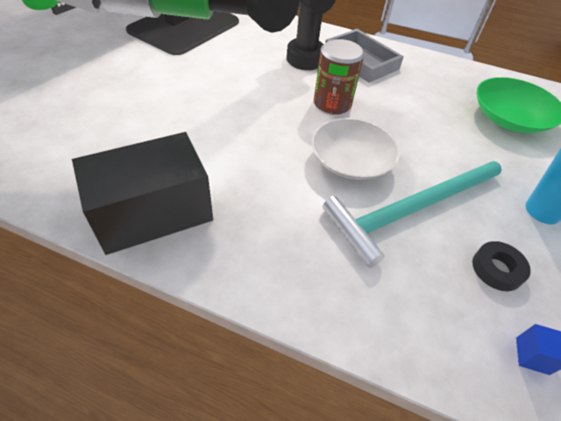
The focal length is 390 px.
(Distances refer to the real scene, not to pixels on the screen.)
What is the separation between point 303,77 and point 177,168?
1.375 ft

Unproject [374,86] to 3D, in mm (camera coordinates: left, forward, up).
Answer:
(-191, 787, 252)

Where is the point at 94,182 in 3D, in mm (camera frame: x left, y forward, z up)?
(219, 457, 32)

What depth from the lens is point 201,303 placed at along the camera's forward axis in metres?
0.465

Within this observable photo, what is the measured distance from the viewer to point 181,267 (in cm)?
49.4

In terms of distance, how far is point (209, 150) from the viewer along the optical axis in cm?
63.6

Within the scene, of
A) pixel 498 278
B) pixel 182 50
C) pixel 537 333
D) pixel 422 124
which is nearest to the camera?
pixel 537 333

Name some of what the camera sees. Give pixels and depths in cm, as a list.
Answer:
- hammer (399,210): 54.7 cm
- bowl (355,148): 65.6 cm
- box (143,191): 45.3 cm

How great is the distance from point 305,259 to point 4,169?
46.8 cm

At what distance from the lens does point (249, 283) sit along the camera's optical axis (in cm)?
48.6

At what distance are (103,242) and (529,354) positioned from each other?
50.9 cm

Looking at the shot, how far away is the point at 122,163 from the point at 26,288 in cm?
118.2

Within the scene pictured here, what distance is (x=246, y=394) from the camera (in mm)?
1196

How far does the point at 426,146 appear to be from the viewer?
0.678 meters

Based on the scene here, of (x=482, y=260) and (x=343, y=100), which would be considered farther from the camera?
(x=343, y=100)

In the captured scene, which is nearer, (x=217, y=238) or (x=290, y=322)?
(x=290, y=322)

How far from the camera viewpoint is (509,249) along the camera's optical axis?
52.2 cm

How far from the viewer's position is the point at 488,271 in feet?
1.632
